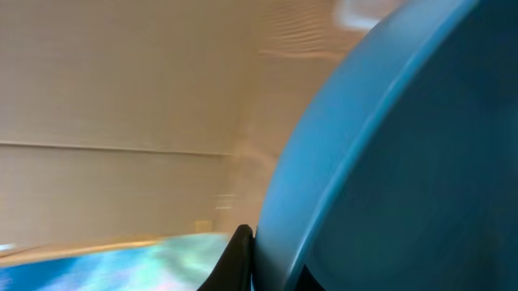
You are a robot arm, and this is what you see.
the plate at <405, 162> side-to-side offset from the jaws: 6.8 cm right
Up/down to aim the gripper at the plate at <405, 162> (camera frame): up
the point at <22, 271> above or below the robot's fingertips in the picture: below
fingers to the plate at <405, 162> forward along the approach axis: 3.6 cm
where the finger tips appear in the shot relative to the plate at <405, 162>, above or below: below
